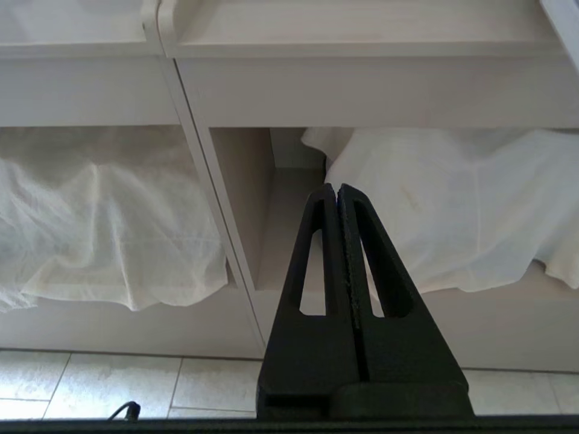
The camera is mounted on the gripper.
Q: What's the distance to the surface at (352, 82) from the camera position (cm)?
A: 39.7 centimetres.
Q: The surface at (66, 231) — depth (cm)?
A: 77.3 centimetres.
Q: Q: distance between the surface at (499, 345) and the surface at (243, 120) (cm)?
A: 77.7 centimetres.
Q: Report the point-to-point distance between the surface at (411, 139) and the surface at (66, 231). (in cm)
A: 65.4 centimetres.
